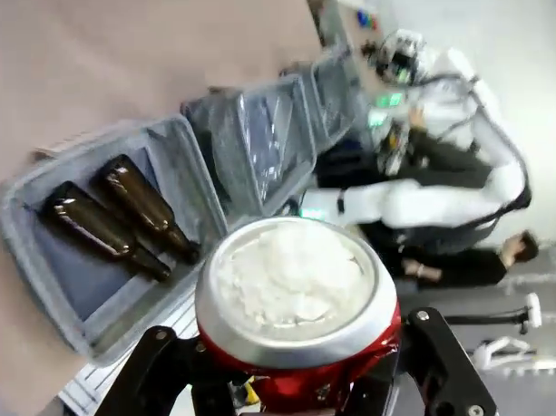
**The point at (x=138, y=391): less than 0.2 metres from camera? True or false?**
True

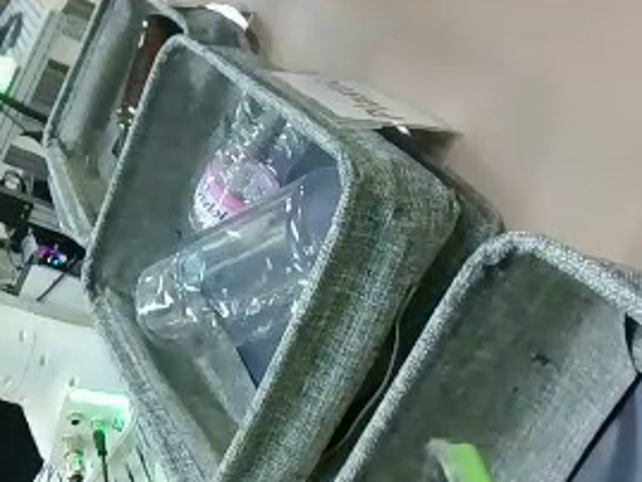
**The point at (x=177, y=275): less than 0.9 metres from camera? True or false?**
True

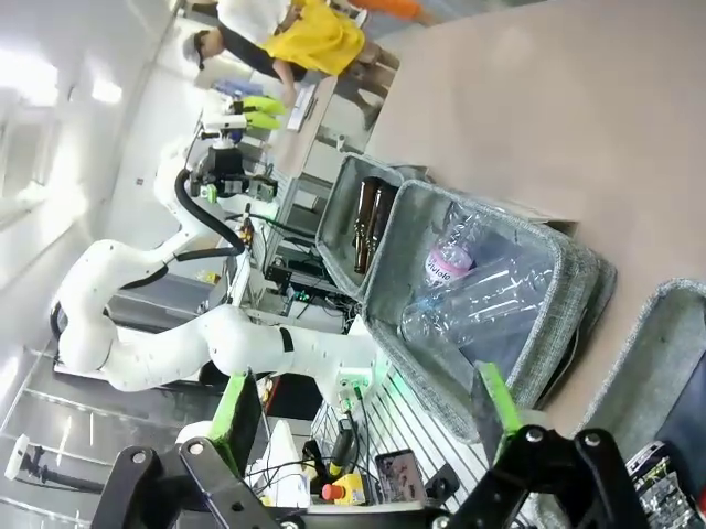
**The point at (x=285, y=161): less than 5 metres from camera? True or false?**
True

